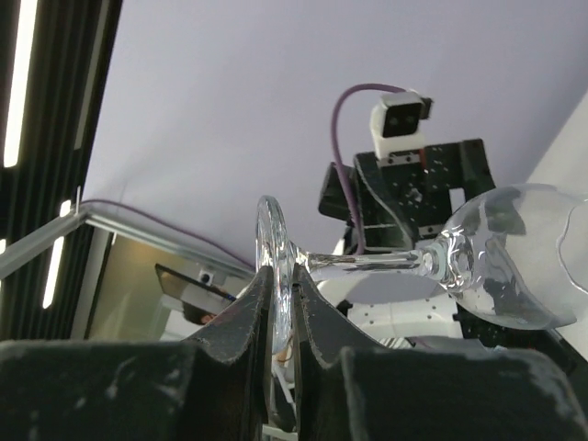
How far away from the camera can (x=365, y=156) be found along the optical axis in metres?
0.369

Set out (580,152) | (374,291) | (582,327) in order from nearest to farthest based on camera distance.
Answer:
(582,327), (580,152), (374,291)

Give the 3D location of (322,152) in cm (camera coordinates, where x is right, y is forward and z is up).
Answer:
(6.4, 82.2, 16.1)

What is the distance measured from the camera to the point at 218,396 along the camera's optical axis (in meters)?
0.032

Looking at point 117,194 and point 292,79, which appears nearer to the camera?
point 292,79

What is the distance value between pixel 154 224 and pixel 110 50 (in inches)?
97.07

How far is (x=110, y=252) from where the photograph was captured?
147.06 inches

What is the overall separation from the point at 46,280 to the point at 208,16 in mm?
3259

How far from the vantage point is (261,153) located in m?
0.826

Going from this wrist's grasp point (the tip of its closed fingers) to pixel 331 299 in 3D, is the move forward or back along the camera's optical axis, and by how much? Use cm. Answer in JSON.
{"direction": "forward", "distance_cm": 45.8}

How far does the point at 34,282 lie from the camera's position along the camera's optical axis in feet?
9.729

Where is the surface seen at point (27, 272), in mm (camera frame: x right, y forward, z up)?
(-2110, 2815, -386)

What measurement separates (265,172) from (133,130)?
1.027 ft

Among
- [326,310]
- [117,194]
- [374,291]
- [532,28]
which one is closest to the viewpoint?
[326,310]

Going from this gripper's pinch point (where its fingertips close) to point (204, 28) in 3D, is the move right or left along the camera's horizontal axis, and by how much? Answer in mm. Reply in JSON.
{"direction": "left", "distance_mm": 179}

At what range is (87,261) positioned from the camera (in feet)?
12.398

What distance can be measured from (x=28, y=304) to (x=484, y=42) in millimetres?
3618

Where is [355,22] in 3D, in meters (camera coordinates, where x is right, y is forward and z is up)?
(0.123, 0.717, 0.404)

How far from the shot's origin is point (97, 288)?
3.854m

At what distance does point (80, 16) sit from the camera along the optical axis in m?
2.270

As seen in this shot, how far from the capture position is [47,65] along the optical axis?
2.173 metres

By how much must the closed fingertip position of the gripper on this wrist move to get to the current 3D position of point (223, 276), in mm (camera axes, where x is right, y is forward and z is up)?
(-177, 782, -116)

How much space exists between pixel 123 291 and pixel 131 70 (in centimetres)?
360.1

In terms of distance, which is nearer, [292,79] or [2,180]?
[292,79]

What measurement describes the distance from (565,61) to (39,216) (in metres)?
3.153

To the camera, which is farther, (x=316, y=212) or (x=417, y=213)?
(x=316, y=212)

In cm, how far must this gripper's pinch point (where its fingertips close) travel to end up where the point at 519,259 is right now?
11.0
